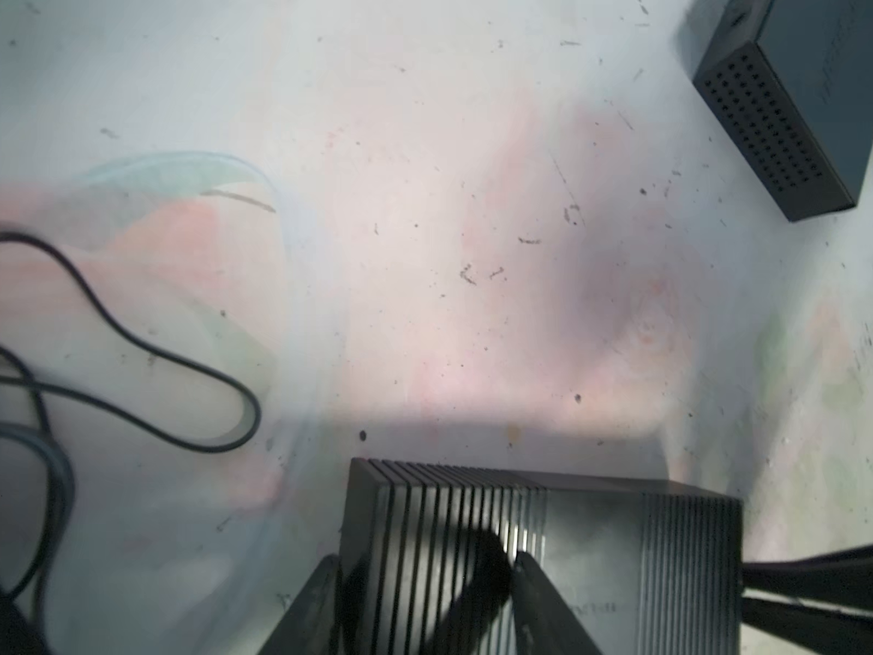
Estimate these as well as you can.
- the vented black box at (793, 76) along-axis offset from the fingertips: 0.145 meters
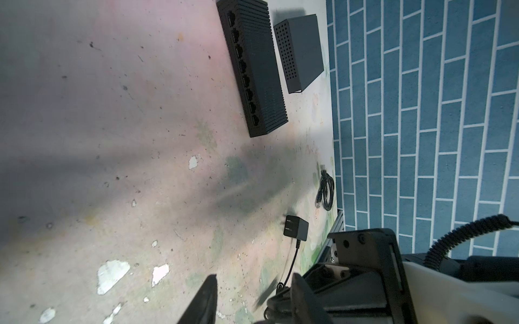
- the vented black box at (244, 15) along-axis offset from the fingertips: 0.188 meters
